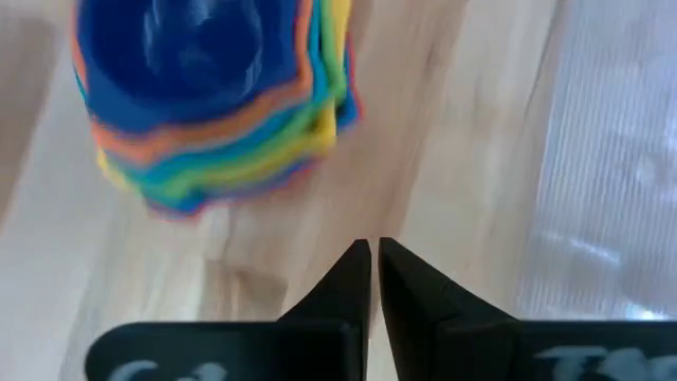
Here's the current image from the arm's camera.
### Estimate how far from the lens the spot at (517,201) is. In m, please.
About 0.17 m from the camera.

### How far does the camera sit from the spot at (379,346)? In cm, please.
Maybe 16 cm.

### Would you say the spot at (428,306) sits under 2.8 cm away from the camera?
no

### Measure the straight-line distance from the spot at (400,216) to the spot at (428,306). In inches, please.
roughly 4 in

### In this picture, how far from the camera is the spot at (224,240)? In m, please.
Its depth is about 0.16 m.

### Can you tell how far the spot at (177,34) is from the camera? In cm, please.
Estimated at 9 cm.

